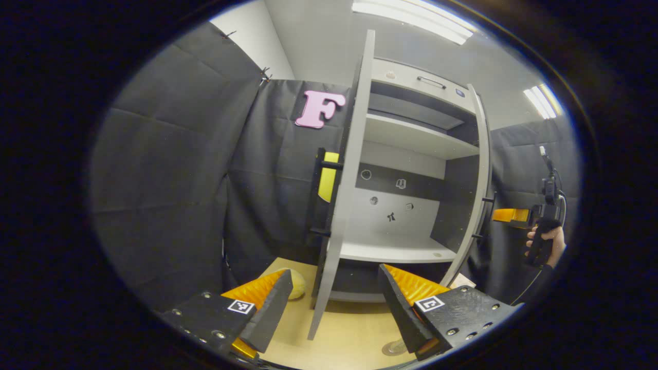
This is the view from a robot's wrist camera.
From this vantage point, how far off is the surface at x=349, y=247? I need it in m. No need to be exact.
Maybe 0.50 m.
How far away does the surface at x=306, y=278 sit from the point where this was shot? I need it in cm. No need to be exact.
Around 77 cm.
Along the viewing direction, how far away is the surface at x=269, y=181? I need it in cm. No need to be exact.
The depth is 88 cm.
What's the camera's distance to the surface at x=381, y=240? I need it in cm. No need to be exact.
Looks like 60 cm.
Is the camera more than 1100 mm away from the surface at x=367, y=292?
No.
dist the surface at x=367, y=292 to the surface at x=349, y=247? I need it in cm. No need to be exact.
Approximately 24 cm.
